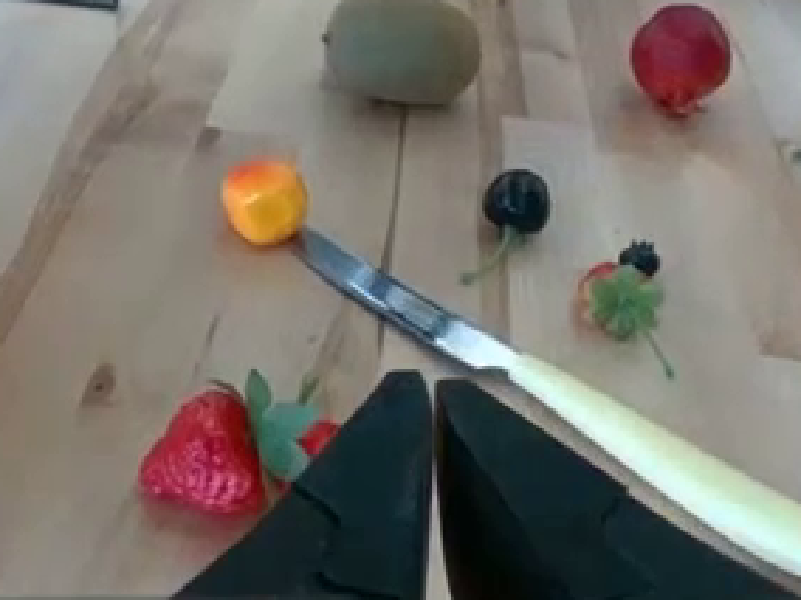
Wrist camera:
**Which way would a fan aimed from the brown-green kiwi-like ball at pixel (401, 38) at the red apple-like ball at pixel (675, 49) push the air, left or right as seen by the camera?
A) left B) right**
B

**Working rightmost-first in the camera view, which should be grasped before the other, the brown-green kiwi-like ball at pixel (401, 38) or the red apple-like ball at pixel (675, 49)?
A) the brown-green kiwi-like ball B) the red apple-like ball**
B

